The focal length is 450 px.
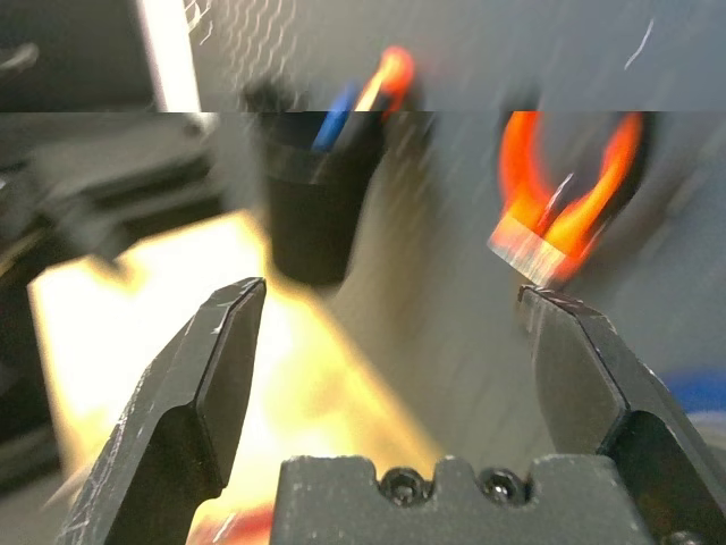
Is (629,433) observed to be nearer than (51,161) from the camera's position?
Yes

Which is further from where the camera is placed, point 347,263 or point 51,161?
point 51,161

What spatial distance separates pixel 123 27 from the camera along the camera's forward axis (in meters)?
1.182

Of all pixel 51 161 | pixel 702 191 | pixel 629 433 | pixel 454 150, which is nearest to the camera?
pixel 629 433

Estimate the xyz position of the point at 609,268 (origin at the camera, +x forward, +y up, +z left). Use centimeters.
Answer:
(21.6, 0.1, -12.5)

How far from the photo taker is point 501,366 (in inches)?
12.01

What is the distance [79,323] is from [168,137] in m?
0.738

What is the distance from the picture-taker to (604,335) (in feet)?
0.306

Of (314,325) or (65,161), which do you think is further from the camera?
(65,161)

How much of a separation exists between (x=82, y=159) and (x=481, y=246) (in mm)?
1066

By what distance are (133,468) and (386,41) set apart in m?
0.303

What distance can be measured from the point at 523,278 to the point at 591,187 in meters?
0.070

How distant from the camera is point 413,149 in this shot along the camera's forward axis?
31.5 centimetres

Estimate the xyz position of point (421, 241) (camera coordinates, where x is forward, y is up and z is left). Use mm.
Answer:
(342, 23, -51)

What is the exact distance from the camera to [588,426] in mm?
88

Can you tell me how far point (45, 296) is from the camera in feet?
1.930

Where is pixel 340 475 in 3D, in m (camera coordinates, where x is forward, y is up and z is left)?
(0.060, -0.027, 0.002)

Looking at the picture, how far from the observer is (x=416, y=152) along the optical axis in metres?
0.313

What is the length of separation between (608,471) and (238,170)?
2.104ft

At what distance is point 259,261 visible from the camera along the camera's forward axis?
0.685m

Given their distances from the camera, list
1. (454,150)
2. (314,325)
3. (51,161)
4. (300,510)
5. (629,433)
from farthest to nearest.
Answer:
(51,161) > (314,325) > (454,150) > (629,433) > (300,510)

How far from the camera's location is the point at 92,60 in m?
1.208

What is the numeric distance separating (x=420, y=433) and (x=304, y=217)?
27.0 centimetres
